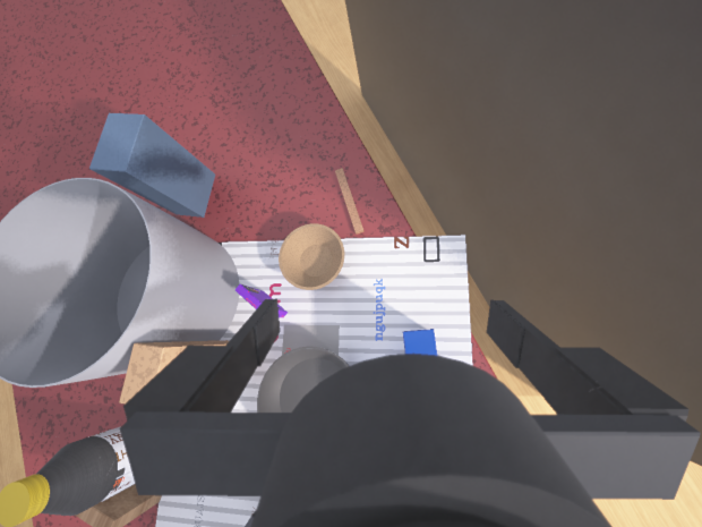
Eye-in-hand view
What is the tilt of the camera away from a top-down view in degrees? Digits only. 17
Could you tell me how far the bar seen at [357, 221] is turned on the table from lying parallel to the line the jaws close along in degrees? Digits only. 72
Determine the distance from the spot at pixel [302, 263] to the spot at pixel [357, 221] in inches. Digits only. 3.4
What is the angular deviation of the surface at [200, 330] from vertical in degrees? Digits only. 2
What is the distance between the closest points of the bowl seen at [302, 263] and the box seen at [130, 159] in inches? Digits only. 5.5
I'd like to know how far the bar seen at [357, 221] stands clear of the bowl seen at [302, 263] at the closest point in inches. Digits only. 1.2
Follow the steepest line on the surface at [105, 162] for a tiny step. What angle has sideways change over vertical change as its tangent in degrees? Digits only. 90
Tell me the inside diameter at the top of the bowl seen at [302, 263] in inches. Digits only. 2.9
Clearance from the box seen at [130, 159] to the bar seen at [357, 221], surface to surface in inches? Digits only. 7.0
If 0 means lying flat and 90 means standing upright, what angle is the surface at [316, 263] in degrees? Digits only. 0
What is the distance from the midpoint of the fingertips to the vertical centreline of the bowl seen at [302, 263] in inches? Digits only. 5.0
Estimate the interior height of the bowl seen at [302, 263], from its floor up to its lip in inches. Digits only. 0.8
